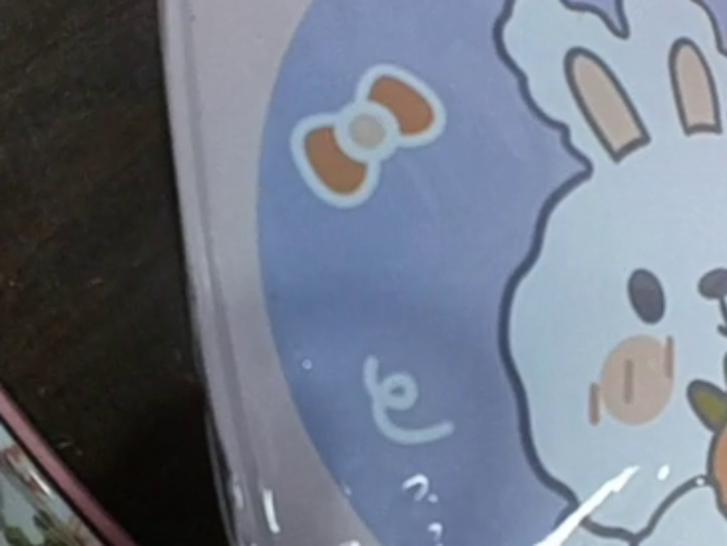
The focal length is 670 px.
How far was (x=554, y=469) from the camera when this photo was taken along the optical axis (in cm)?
9.5

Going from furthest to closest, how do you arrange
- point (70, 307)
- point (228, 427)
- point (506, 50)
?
1. point (70, 307)
2. point (506, 50)
3. point (228, 427)

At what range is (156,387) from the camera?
13.9 cm

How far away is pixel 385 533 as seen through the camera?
3.45 inches

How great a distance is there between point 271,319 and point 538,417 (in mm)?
42

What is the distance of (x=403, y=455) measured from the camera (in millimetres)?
91

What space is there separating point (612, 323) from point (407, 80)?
5.0 cm

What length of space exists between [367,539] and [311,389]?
22 millimetres

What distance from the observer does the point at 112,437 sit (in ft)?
0.45

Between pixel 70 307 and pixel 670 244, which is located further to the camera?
pixel 70 307

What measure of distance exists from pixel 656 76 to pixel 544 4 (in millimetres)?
24

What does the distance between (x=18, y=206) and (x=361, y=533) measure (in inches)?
4.22

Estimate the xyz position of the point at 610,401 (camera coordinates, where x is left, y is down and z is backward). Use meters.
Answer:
(-0.039, 0.020, -0.099)

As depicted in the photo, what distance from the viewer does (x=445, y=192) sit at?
10.0 cm

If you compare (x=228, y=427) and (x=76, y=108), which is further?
(x=76, y=108)

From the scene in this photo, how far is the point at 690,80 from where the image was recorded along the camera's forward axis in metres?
0.11

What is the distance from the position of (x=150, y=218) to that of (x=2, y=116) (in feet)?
0.15

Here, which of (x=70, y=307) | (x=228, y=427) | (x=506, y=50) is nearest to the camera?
(x=228, y=427)

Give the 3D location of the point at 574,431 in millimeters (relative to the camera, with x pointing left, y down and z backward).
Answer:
(-32, 24, -97)

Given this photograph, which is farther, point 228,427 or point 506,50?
point 506,50

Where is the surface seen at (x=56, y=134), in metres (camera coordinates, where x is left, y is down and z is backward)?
(0.071, -0.033, -0.144)

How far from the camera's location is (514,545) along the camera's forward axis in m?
0.09

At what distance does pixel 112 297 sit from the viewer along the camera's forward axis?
0.14 meters
